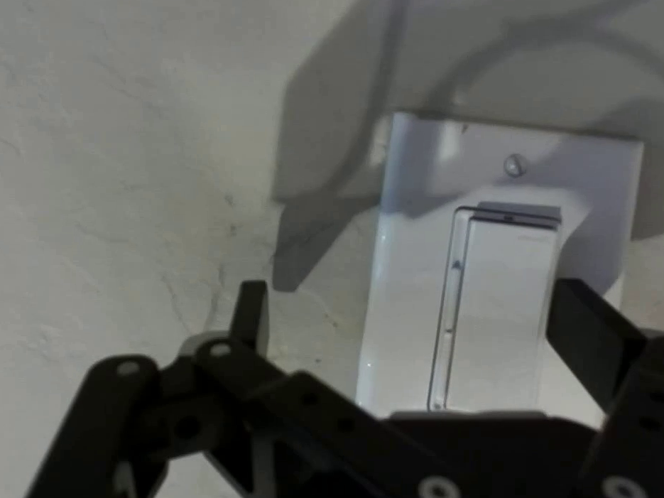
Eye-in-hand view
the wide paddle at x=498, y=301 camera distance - 16.6 centimetres
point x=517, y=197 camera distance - 16.7 centimetres
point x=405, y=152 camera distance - 16.9 centimetres
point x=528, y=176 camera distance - 16.7 centimetres
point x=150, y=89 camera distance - 17.2 centimetres
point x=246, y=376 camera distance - 10.5 centimetres
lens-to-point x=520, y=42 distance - 17.2 centimetres
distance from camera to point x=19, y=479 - 17.8 centimetres
